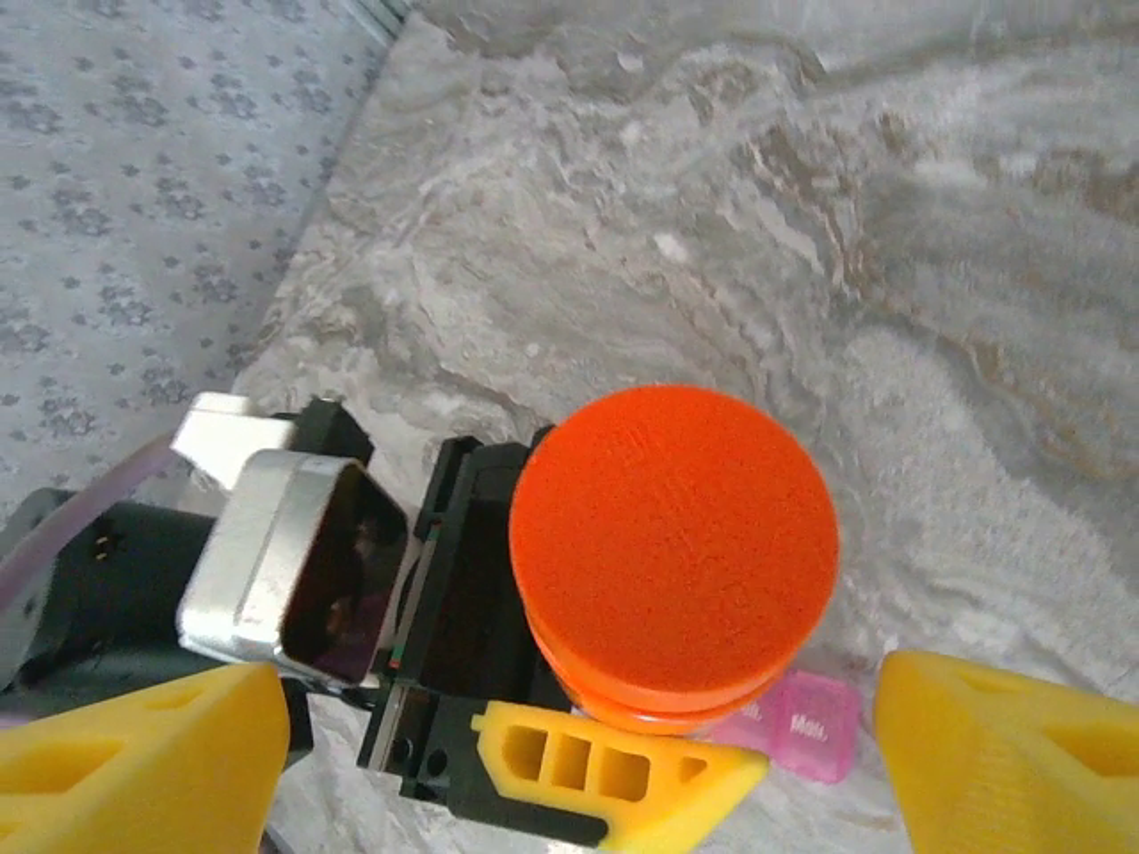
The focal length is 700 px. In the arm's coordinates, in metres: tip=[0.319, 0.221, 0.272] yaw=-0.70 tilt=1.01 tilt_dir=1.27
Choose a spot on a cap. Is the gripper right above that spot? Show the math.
Cap: at (675, 543)
Going straight down, the gripper lands at: (589, 692)
Error right in the image ≈ 0.012 m
Error up in the image ≈ 0.020 m
Image right, in the arm's axes = (cos(yaw), sin(yaw)) = (cos(-0.70), sin(-0.70)) = (0.765, -0.644)
Image up, in the arm's axes = (-sin(yaw), cos(yaw)) = (0.644, 0.765)
Move = error right × image right + error up × image up = 0.012 × (0.765, -0.644) + 0.020 × (0.644, 0.765) = (0.022, 0.008) m
Target = tip + move = (0.319, 0.221) + (0.022, 0.008) = (0.341, 0.229) m
Length of the move = √(0.022² + 0.008²) = 0.023 m
Lined up (within 0.02 m)? 0.023 ≥ 0.02, so no
